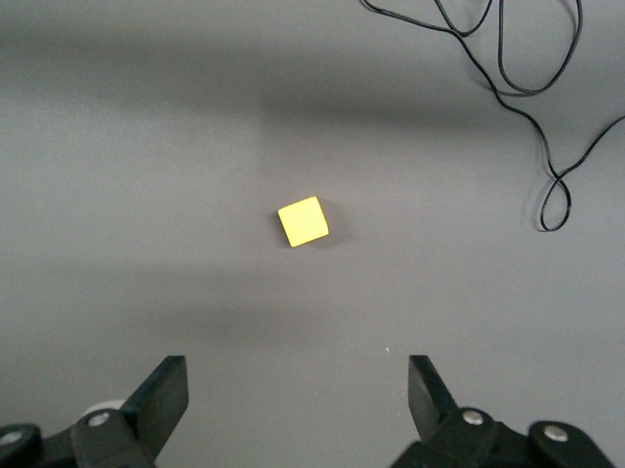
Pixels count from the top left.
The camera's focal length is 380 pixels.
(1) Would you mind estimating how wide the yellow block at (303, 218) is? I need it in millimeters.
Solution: 51 millimeters
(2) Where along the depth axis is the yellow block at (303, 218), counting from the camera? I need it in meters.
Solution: 0.471 meters
